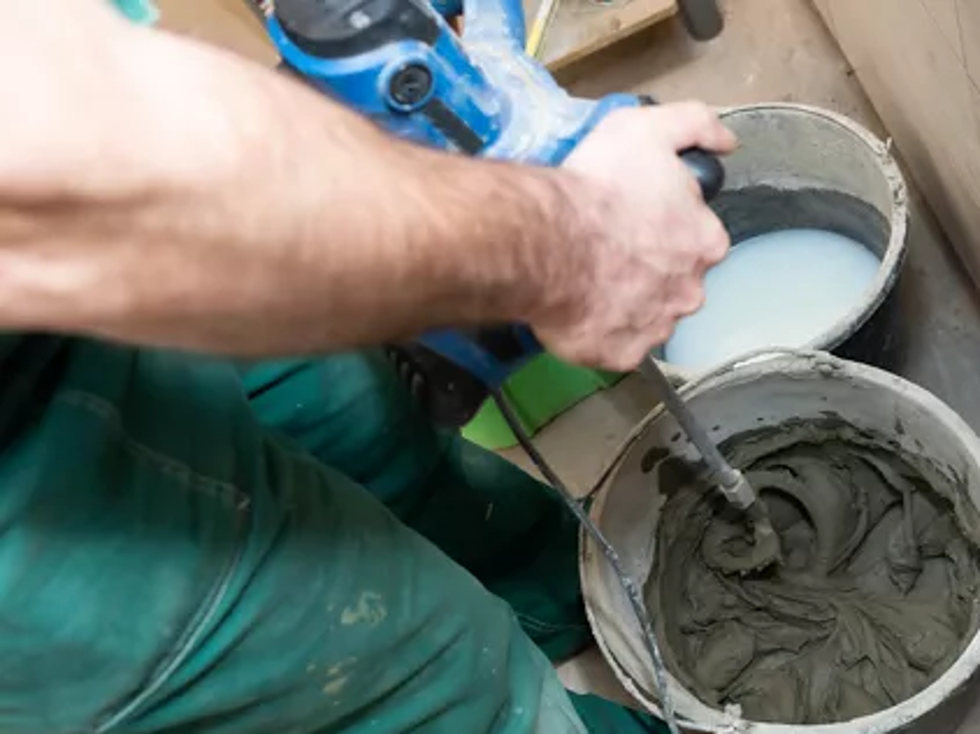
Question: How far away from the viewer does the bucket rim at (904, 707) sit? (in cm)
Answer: 131.5

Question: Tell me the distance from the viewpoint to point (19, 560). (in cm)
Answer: 103.6

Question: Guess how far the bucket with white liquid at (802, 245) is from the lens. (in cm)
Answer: 168.7

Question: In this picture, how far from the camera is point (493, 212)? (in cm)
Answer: 103.8

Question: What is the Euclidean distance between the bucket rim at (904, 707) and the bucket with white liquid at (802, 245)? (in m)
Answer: 0.507

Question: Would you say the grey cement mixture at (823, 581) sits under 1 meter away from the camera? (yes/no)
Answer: no

